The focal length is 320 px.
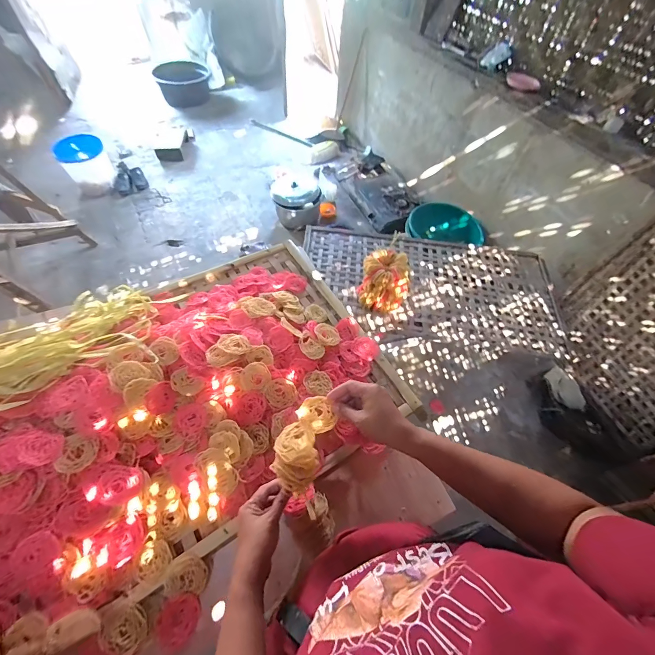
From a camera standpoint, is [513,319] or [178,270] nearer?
[513,319]

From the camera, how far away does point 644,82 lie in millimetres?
1268

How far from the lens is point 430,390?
62.34 inches

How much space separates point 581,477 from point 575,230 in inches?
44.47

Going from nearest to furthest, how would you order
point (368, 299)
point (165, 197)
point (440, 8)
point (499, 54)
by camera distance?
point (368, 299) → point (499, 54) → point (440, 8) → point (165, 197)

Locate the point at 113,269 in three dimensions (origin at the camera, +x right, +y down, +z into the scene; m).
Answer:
(-1.294, -0.350, 1.943)

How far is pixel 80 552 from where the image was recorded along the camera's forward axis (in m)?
0.515

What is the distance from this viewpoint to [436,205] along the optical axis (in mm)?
2068

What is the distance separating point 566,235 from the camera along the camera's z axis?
5.156 ft

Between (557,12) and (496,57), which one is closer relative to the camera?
(557,12)

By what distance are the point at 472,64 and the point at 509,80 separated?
0.227 m

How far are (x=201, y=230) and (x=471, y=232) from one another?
175.9 centimetres

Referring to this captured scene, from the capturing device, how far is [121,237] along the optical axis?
6.943 feet

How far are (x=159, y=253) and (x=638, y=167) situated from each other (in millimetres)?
2441

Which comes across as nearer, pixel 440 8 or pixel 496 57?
pixel 496 57

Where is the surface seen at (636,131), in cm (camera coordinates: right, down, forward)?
(127.6, -80.9, 132.7)

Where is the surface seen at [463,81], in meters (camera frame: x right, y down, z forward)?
(0.758, -1.370, 1.785)

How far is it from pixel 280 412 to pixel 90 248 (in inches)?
81.90

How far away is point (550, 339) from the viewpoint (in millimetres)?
1398

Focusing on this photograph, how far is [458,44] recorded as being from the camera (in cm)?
190.3

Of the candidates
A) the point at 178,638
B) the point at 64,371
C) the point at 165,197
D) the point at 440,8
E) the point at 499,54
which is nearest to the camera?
the point at 178,638

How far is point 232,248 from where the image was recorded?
2100mm

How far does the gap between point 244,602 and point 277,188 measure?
2127mm
